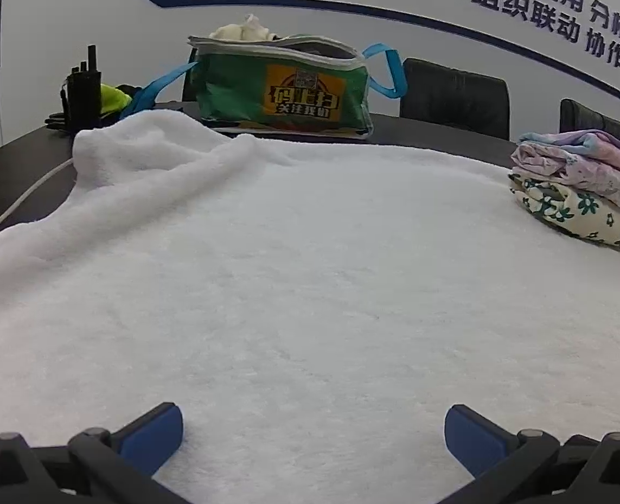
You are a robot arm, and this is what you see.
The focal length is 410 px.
**Looking at this photo, what's the depth of the white fleecy blanket at pixel <315, 273>, in mm? Answer in a sentence.**
It's 256 mm away.

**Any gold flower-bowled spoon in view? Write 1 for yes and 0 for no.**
0

**Where along the depth axis is the surface at <211, 46>, counting from the camera, in mm? Tell me briefly.**
Roughly 560 mm from the viewpoint.

**Using depth, how far is the surface at <481, 339> from the surface at <137, 68>, in mm? Tell me briefly.**
Best guess: 2725 mm.

